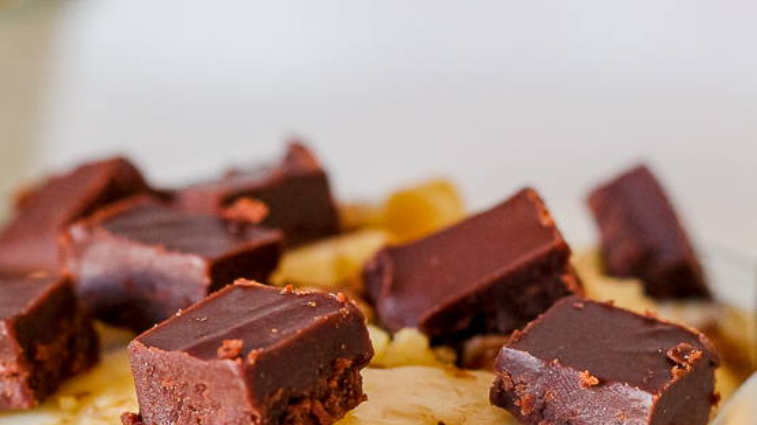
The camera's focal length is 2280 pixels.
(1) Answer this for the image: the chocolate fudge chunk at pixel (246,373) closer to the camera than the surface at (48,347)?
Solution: Yes.
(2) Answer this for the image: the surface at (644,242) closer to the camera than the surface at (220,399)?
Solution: No.
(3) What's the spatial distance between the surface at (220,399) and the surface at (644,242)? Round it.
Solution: 8 centimetres.
